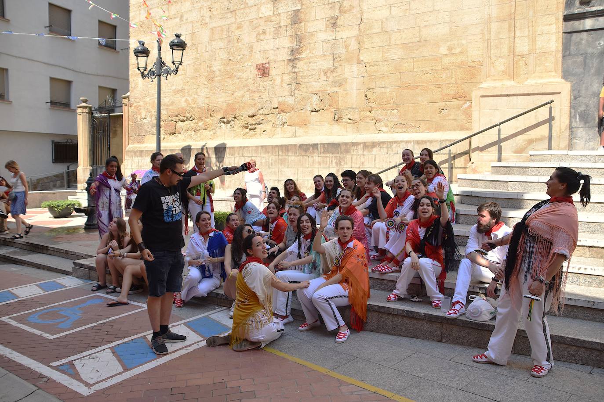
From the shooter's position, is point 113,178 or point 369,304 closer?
point 369,304

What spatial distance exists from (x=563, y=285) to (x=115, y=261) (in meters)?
5.86

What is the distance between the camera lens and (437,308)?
499 cm

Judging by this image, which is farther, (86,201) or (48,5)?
(48,5)

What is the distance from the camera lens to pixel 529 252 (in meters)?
3.97

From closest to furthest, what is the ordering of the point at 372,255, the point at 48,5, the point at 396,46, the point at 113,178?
the point at 372,255, the point at 113,178, the point at 396,46, the point at 48,5

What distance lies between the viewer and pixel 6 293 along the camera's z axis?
24.5 ft

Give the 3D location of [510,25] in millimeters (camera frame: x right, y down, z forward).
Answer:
(4266, -3599, 9734)

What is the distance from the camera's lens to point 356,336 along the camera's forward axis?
16.6 ft

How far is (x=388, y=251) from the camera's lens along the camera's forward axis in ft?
20.1

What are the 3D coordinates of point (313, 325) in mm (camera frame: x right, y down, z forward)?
(131, 1402, 5344)

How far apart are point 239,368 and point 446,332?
81.4 inches

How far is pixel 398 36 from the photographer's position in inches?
444

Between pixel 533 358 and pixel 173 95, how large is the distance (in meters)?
14.3

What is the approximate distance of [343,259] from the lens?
208 inches

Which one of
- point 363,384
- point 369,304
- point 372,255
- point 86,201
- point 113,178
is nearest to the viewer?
point 363,384

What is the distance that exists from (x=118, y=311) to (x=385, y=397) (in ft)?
13.1

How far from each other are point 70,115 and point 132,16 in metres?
9.78

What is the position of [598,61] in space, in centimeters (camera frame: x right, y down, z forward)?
(585, -276, 935)

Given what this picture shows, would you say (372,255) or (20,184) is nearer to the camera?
(372,255)

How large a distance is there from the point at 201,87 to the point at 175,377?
12.3 metres

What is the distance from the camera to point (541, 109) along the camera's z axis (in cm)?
940

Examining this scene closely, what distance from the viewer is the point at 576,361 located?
4113mm
